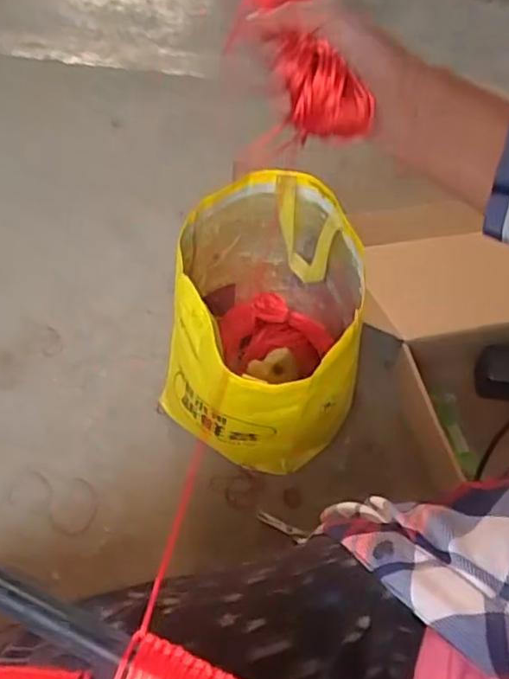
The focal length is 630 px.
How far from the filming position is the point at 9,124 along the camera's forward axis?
46.83 inches

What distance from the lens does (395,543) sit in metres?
0.350

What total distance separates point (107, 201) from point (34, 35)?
0.660 meters

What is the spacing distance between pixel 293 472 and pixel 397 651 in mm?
471

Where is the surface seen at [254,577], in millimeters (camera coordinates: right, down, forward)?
(0, 142, 381)

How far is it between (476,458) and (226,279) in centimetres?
39.6

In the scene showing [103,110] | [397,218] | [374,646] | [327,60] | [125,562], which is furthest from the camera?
[103,110]

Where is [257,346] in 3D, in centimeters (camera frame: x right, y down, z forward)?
(0.5, 0.9, 83.8)

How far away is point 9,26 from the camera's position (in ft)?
4.757

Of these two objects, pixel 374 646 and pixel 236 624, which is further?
pixel 236 624

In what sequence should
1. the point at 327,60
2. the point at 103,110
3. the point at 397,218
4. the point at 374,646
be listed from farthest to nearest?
the point at 103,110 > the point at 397,218 > the point at 327,60 > the point at 374,646

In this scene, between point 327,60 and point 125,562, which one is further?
point 125,562

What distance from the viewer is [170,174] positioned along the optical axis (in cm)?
118.3

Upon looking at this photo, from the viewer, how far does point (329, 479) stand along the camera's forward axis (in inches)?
30.20

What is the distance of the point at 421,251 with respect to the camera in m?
1.008

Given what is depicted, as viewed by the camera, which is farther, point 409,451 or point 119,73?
point 119,73

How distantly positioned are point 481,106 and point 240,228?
1.323ft

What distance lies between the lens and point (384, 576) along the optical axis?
331mm

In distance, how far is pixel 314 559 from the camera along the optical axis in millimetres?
376

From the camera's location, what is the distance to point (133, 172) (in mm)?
1223

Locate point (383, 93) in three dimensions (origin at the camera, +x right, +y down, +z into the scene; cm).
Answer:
(8.5, -16.2, 40.8)

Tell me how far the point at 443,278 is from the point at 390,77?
0.651 m

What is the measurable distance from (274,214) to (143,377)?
0.287 m
